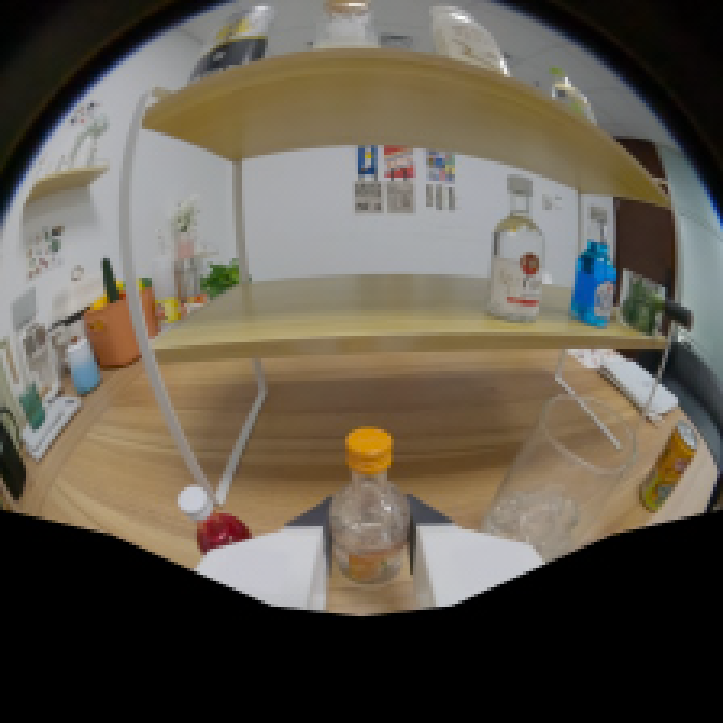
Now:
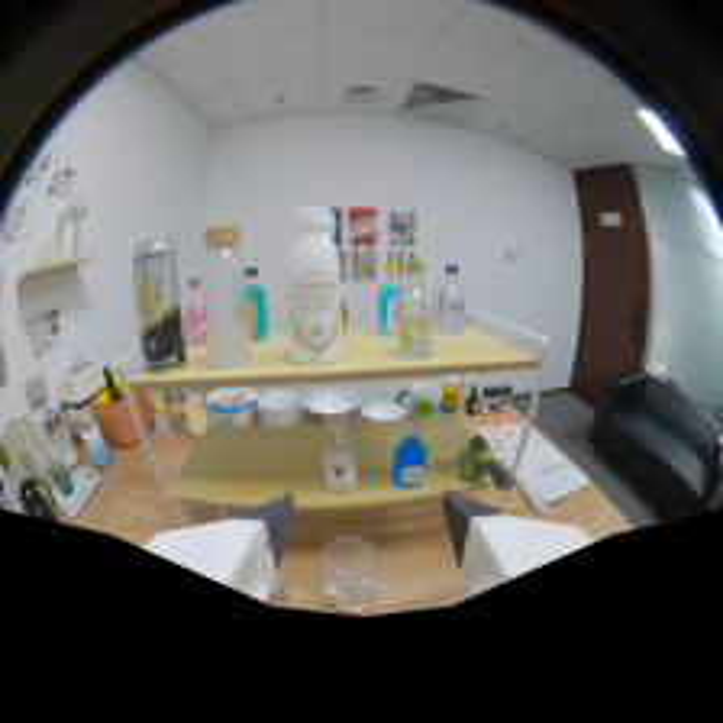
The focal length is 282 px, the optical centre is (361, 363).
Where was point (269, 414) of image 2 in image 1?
hidden
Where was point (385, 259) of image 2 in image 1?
[423, 193]
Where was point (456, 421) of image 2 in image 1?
hidden
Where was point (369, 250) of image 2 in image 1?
[406, 182]
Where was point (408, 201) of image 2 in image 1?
hidden
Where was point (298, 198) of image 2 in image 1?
hidden
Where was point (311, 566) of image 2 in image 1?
hidden
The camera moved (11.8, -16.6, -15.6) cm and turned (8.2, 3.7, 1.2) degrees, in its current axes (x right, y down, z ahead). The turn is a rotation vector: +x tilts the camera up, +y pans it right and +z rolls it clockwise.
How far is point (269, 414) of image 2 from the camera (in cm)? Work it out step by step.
In image 1: hidden, so can't triangulate
Estimated depth ≈ 68.3 cm
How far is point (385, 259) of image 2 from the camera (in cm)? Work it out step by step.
In image 1: (423, 193)
Lens distortion: too large to triangulate
Estimated depth ≈ 198.2 cm
